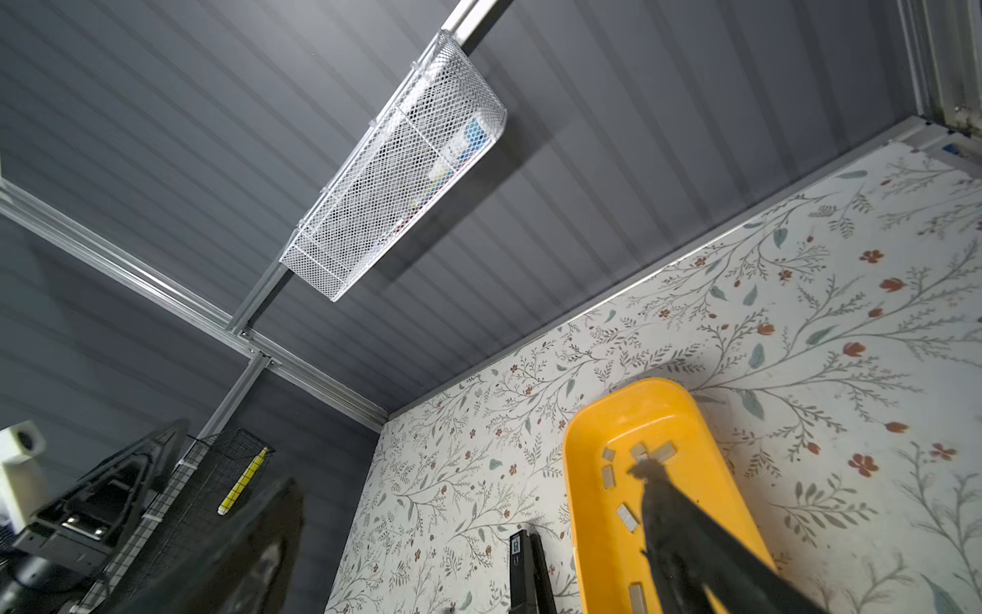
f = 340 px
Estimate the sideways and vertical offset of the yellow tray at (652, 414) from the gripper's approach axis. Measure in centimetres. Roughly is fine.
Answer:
23 cm to the right; 23 cm down
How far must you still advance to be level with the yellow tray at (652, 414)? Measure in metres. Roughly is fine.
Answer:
0.26 m
